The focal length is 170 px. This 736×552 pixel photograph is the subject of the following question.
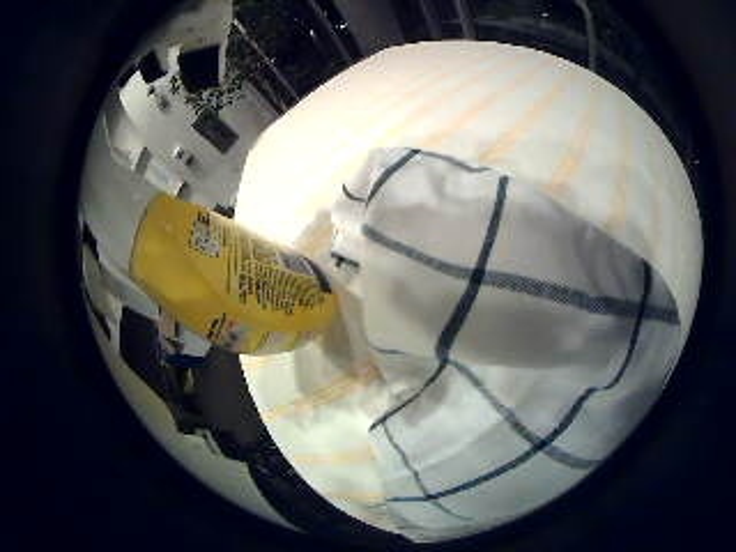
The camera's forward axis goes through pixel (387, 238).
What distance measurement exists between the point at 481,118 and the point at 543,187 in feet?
0.399

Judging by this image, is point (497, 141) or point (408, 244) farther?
point (497, 141)

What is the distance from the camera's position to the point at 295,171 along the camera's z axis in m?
0.280

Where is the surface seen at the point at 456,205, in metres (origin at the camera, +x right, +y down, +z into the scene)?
(0.026, -0.009, 0.065)

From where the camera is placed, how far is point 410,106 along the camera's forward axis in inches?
9.63

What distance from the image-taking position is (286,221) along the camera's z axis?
22.0cm

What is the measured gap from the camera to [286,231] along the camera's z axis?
0.211 meters

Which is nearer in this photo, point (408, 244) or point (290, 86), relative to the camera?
point (408, 244)

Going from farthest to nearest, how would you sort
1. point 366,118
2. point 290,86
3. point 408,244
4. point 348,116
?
1. point 290,86
2. point 348,116
3. point 366,118
4. point 408,244

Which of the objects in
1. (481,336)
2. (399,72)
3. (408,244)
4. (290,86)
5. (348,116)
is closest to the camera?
(481,336)

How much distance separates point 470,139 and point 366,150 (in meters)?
0.132

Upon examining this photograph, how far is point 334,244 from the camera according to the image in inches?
5.45

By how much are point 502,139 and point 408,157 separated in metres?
0.141

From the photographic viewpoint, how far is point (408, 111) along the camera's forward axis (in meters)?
0.239

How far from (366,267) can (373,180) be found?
4.1 centimetres

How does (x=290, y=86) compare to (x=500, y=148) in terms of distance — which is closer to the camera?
(x=500, y=148)

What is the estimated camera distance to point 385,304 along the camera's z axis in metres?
0.063

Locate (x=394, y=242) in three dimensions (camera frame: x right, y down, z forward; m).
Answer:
(0.002, 0.005, 0.067)

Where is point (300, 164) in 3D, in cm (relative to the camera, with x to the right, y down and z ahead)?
(-16.5, -11.9, 28.5)

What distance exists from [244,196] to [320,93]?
54.4 centimetres

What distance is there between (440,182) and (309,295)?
10.7 centimetres

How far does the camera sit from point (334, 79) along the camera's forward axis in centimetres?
66.1

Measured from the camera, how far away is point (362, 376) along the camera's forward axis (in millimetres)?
104
